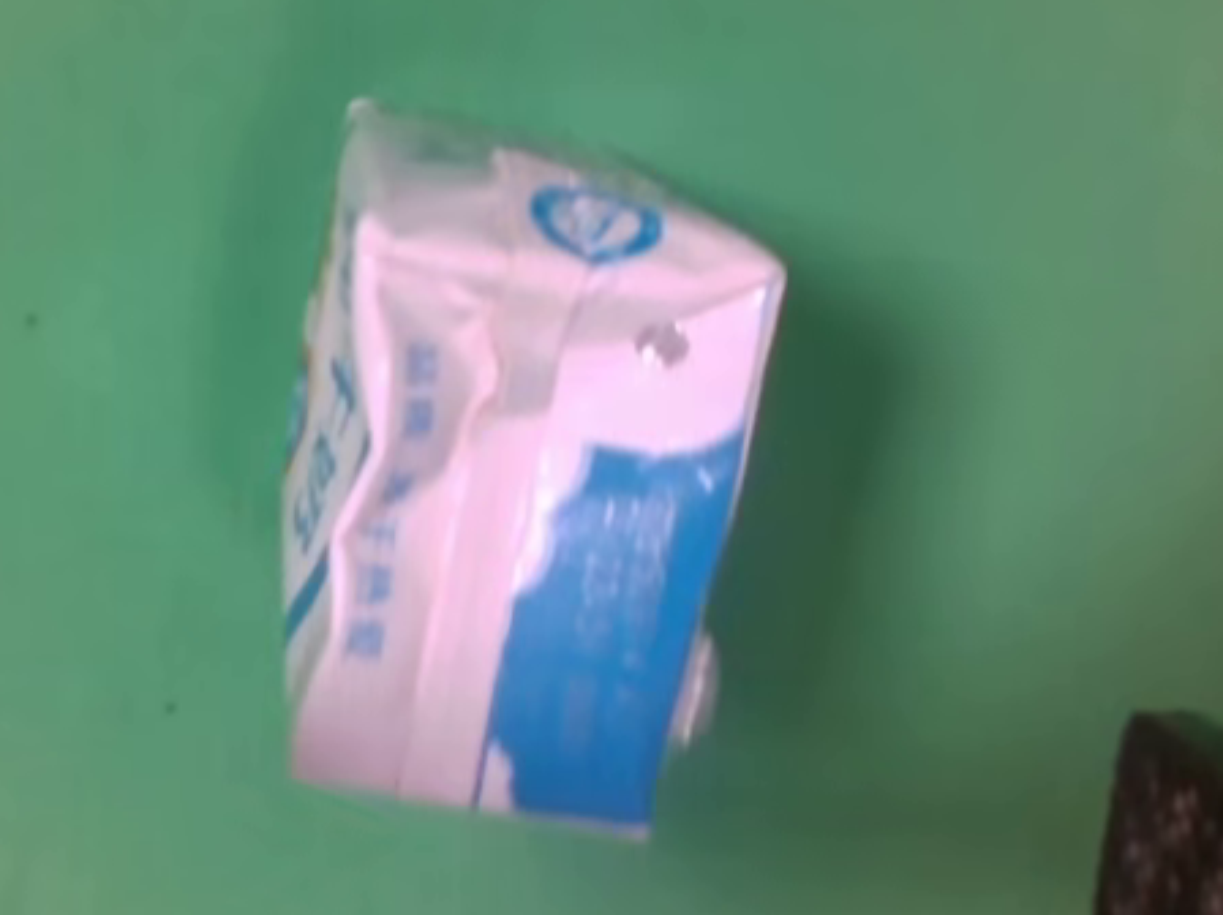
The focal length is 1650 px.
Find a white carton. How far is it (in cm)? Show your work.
Pixel: (537, 339)
Endpoints: (439, 800), (574, 164)
Span in the image = √((574 − 439)² + (800 − 164)²) = 650 px
Actual span ≈ 6.9 cm
Distance from the camera = focal length × actual span / span in the image = 1650 × 6.9 / 650 = 17.5 cm
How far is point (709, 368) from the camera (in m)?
0.168
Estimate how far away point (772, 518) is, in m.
0.283
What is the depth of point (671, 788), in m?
0.292
